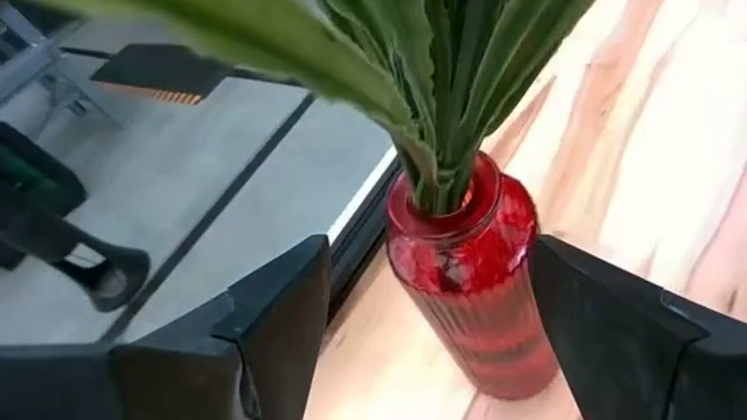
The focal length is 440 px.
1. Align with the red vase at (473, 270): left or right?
right
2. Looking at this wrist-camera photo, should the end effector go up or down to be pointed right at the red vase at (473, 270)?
down
